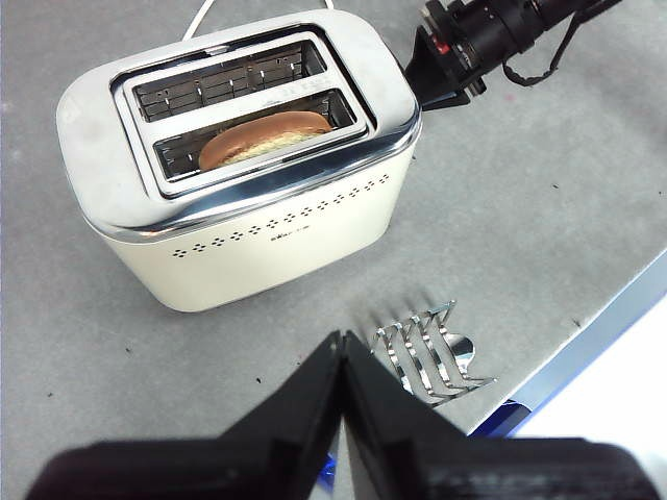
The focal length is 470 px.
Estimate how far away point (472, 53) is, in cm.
44.7
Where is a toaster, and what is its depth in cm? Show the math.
Pixel: (210, 239)
Endpoints: (83, 211), (416, 100)
Size in pixels = sqrt((416 - 83)**2 + (211 - 100)**2) = 351 px
Actual size ~ 23.9 cm
Depth = focal length * actual size / size in pixels = 470 * 23.9 / 351 = 32.0 cm
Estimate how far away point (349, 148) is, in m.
0.33
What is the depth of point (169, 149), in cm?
32.8
